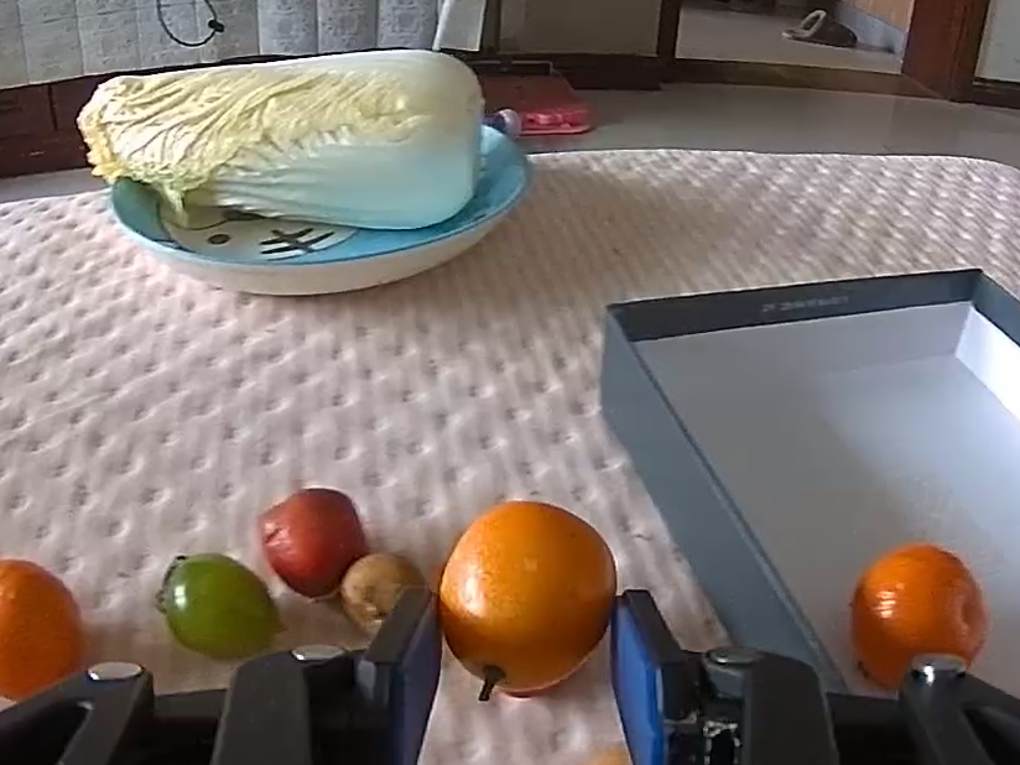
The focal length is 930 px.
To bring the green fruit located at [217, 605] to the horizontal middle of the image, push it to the right.
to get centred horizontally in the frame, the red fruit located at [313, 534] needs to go right.
